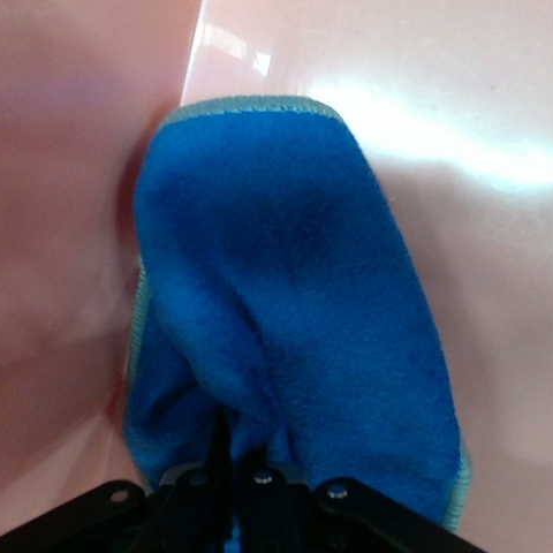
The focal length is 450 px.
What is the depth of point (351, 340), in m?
0.135
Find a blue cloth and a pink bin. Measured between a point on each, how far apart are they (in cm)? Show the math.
Blue cloth: at (293, 312), depth ~ 13.6 cm
Pink bin: at (500, 138), depth ~ 13.5 cm
Gap across the image ~ 8.2 cm
Depth gap = 13.6 - 13.5 = 0.1 cm
Distance = sqrt(gap across the image**2 + depth gap**2) = sqrt(8.2**2 + 0.1**2) = 8.2 cm
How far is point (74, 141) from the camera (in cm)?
11.6
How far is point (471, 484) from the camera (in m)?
0.164
